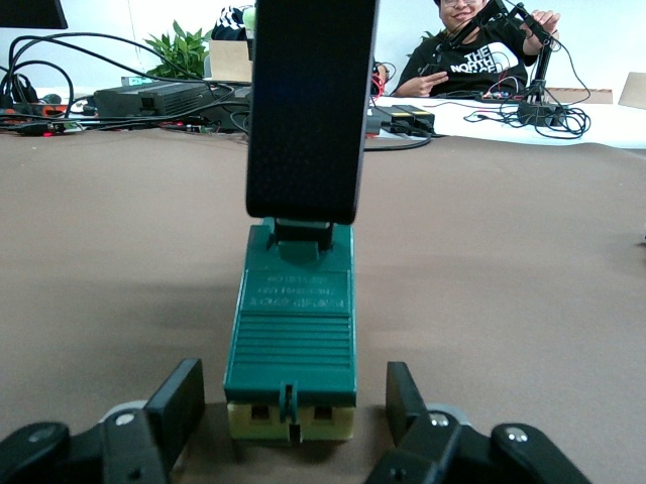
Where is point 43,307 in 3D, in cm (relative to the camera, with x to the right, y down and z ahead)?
(-15.0, 3.2, 20.7)

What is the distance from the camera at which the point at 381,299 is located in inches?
8.71

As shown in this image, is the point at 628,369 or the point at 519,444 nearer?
the point at 519,444

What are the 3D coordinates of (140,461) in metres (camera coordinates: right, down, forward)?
(-0.041, 0.048, 0.086)

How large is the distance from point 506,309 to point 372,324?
7.7 cm

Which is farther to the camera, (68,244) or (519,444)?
(68,244)

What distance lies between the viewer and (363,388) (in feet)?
0.535

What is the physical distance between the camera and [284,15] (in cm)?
11.7

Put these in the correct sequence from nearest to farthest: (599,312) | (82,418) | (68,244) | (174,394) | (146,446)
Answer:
1. (146,446)
2. (174,394)
3. (82,418)
4. (599,312)
5. (68,244)

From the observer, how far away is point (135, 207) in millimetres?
335

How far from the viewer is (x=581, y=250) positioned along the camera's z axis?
28.2 cm

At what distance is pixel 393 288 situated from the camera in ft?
0.758

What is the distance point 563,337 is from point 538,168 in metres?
0.349

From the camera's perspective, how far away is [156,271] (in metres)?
0.242

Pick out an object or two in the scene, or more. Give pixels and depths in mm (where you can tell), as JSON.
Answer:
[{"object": "load switch", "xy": [293, 348], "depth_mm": 138}, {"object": "seated person", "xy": [474, 45]}]

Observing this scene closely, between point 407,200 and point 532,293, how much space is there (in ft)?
0.531

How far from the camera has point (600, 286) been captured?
0.783 ft

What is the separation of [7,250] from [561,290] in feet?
1.175
